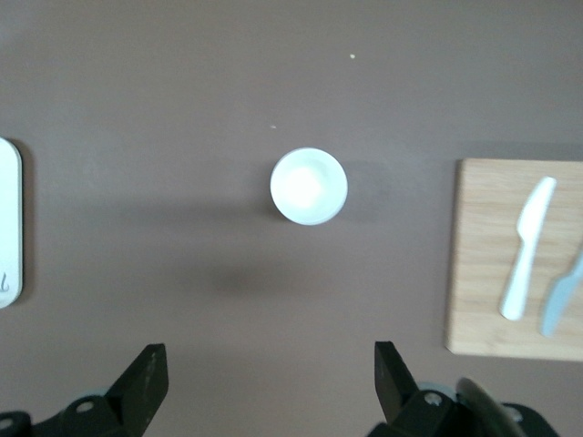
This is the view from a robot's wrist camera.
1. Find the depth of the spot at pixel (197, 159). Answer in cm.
43.8
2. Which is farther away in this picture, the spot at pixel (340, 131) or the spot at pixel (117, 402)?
spot at pixel (340, 131)
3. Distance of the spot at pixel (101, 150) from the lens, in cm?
44.3
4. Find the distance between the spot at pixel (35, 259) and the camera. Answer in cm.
45.6
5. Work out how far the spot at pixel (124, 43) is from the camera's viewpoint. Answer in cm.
43.2
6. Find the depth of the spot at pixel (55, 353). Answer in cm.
46.4
